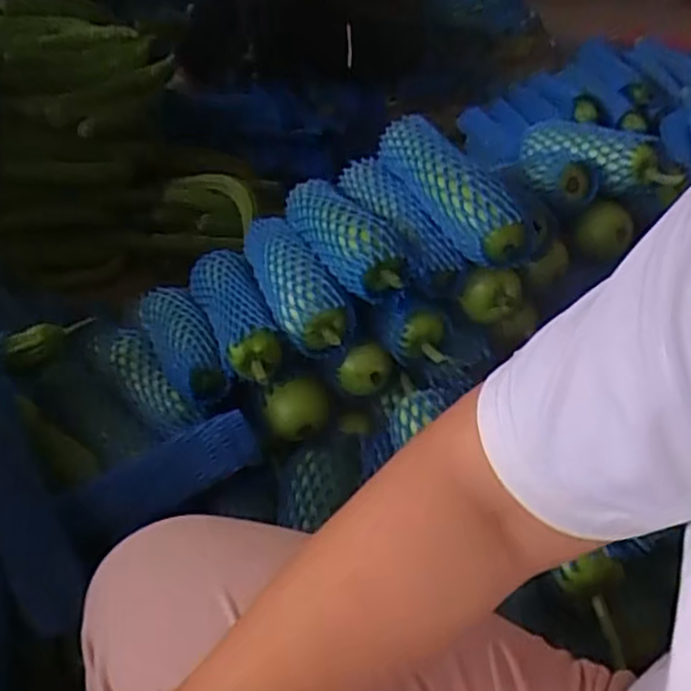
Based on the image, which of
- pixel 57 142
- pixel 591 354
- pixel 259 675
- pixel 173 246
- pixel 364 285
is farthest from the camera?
pixel 173 246

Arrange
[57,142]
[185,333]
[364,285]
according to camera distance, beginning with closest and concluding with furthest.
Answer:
[364,285], [185,333], [57,142]

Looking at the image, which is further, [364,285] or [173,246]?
[173,246]

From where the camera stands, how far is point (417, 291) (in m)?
0.67

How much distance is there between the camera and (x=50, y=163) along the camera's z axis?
3.728 feet

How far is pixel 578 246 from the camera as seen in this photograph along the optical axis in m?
0.77

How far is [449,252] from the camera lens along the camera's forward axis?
0.67 metres

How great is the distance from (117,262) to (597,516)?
1.05m

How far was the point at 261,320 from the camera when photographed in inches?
26.67

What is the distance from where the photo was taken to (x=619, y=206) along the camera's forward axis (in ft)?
2.50

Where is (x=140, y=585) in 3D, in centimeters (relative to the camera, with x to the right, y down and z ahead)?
(-13.4, 15.7, 47.3)

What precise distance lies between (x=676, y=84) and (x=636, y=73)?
0.07m

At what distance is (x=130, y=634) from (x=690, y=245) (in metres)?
0.40

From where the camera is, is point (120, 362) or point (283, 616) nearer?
point (283, 616)

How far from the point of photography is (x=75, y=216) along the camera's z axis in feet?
4.03

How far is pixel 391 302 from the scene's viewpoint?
661 mm

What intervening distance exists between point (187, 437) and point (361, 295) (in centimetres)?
20.7

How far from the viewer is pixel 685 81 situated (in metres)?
1.17

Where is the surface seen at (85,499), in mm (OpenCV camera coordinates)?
(-234, 139, 652)

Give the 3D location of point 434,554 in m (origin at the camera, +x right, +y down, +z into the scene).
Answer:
(0.039, 0.093, 0.322)

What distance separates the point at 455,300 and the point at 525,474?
414 millimetres

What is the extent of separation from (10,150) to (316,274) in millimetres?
679

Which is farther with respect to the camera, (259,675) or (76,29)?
(76,29)
